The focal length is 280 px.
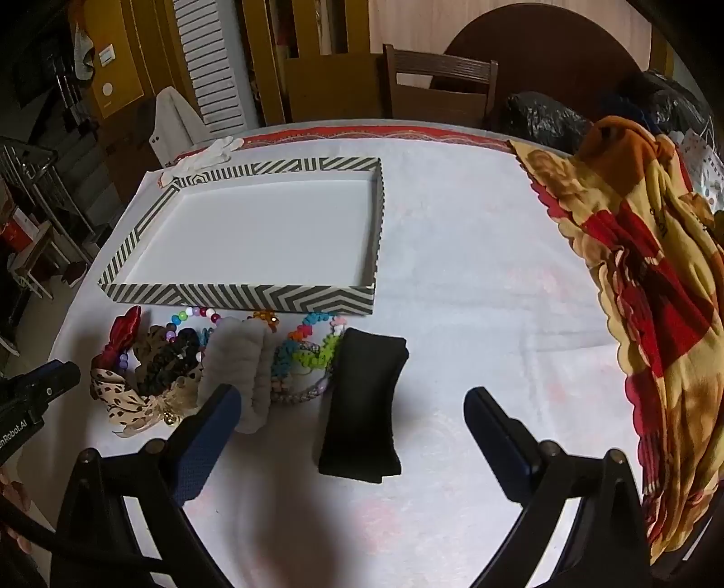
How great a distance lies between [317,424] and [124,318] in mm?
224

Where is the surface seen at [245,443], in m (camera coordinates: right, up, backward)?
(-0.081, -0.103, -0.186)

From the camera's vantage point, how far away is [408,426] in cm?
19.0

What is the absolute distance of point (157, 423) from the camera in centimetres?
18.7

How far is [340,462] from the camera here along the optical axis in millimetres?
162

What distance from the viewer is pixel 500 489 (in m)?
0.155

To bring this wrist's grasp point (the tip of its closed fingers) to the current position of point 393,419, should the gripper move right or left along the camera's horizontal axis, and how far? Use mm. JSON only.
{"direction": "right", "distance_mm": 31}

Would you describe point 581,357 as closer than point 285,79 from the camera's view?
Yes

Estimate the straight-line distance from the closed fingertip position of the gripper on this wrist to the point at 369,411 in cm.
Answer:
5.3

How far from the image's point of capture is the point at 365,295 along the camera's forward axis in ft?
0.673

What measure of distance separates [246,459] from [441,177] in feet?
1.374

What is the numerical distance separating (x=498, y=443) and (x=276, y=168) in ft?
1.299

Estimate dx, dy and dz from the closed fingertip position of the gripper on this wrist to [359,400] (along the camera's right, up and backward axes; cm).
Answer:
(0.6, -2.3, -4.7)

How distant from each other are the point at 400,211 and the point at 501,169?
0.241 metres

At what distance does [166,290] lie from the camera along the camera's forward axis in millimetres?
220

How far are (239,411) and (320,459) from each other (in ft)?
0.296

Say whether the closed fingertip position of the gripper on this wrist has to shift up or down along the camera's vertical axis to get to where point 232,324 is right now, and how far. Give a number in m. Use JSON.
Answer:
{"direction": "up", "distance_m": 0.025}

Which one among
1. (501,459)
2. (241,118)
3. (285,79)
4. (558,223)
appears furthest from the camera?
(241,118)

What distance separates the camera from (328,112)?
810 mm

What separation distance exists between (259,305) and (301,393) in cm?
8.5

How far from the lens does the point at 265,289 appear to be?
21.0cm

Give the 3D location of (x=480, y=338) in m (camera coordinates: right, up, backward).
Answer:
(0.115, -0.026, -0.224)

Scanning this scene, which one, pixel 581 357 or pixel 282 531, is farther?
pixel 581 357

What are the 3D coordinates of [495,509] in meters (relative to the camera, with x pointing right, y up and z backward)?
(0.110, -0.151, -0.146)

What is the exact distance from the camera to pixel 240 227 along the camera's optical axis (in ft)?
1.032

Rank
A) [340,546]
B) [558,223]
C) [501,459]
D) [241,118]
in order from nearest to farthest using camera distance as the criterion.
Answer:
1. [501,459]
2. [340,546]
3. [558,223]
4. [241,118]

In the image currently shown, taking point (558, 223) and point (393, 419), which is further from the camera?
point (558, 223)
